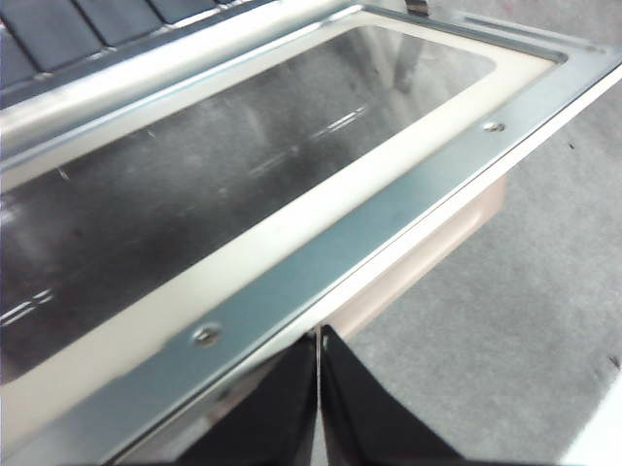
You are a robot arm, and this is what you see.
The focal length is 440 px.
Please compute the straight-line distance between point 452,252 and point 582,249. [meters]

0.106 meters

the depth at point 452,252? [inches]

11.2 inches

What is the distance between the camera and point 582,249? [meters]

0.315 meters

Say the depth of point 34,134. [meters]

0.219 meters

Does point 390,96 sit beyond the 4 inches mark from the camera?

Yes

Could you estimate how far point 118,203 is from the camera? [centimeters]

21.5 centimeters

